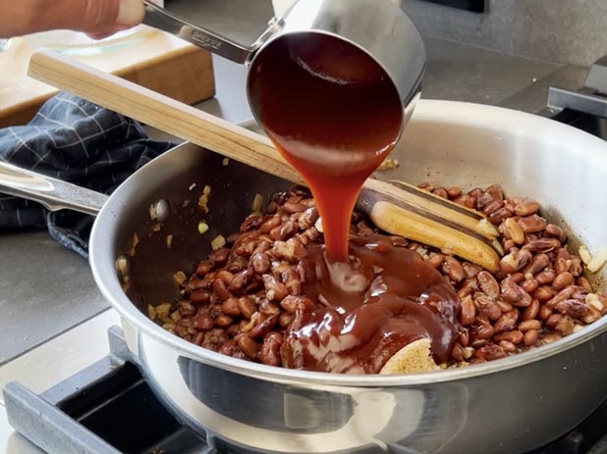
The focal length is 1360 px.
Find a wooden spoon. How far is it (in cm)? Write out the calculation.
Position in the image: (263, 157)
Edges: (31, 59), (499, 251)
Span in pixels = √((499 - 31)² + (251 - 59)²) = 506 px
Physical span ≈ 25.7 cm
Distance from the camera = focal length × physical span / span in pixels = 1360 × 25.7 / 506 = 69.1 cm
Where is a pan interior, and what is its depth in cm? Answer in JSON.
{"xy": [420, 155], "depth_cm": 76.0}
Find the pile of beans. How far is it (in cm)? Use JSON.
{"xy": [489, 301], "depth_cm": 67.3}
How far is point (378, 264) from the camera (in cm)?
66.4
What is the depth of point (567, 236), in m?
0.731
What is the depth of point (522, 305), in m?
0.678
